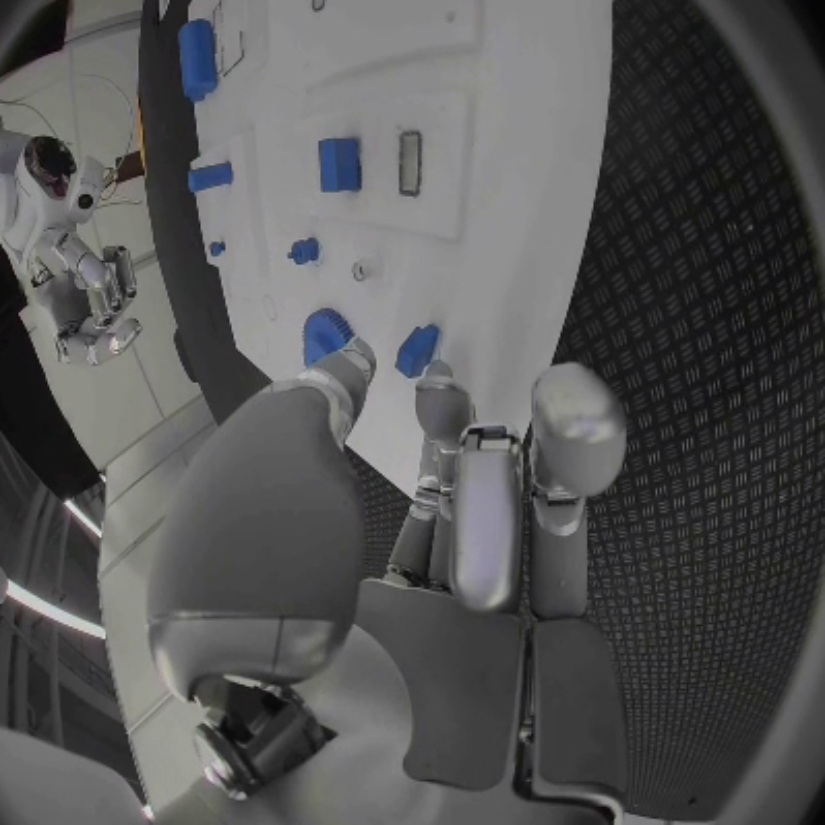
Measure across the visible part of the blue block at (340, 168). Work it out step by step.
Actual span ≈ 2.1 cm
Opposite edges: (340, 139), (340, 191)
Span in pixels = 191 − 139 = 52 px
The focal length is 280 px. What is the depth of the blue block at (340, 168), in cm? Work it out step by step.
Depth = focal length × actual span ÷ span in pixels = 280 × 2.1 ÷ 52 = 11.3 cm
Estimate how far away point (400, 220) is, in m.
0.119
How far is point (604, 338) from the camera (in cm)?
9.0
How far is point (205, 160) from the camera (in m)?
0.203
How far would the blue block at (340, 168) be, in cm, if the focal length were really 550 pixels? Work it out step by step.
Depth = focal length × actual span ÷ span in pixels = 550 × 2.1 ÷ 52 = 22.2 cm
